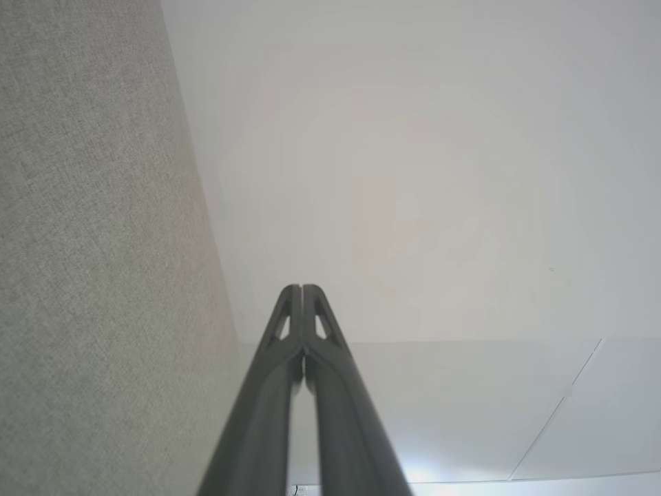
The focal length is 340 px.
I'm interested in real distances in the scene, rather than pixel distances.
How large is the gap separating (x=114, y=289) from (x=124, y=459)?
11.2 cm

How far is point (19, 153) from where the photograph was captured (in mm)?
139

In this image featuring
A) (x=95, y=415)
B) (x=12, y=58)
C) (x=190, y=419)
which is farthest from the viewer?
(x=190, y=419)

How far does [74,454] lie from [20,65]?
0.20 metres

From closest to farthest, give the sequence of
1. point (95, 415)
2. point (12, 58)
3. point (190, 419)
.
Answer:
point (12, 58)
point (95, 415)
point (190, 419)

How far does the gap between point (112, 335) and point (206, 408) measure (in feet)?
0.62

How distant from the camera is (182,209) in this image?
0.31 m

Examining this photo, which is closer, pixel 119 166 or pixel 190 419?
pixel 119 166

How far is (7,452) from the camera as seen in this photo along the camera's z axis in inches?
5.22

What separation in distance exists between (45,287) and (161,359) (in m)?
0.12

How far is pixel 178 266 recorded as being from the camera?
0.30 m

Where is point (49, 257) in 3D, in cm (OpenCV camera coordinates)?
(-13.9, 0.5, 15.6)

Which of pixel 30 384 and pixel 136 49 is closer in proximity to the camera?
pixel 30 384

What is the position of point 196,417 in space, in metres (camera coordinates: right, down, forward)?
(-0.129, 0.164, 0.319)

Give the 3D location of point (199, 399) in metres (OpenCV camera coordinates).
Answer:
(-0.129, 0.150, 0.328)

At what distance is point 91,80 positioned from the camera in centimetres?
18.7

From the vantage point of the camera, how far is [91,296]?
184 millimetres

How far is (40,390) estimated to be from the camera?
0.15 m

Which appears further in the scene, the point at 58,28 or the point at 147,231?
the point at 147,231

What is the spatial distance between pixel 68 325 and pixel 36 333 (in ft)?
0.06

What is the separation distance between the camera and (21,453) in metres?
0.14

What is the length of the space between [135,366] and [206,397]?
14.5 centimetres

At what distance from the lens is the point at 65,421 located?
0.16m
